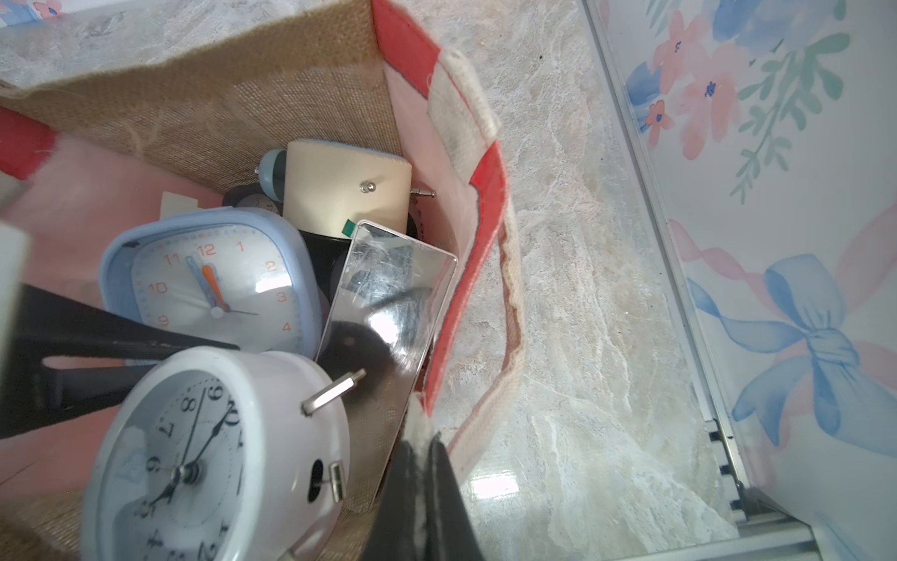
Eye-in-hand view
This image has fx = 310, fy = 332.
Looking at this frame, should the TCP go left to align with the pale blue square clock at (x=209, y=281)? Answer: yes
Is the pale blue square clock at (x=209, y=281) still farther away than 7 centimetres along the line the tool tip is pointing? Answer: yes
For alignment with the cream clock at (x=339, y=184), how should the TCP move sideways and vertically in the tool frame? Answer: 6.1 centimetres to the left / 4.9 centimetres up
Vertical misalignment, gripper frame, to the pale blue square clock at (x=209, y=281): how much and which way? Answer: 0.6 centimetres up
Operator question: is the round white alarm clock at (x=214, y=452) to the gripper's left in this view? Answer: yes
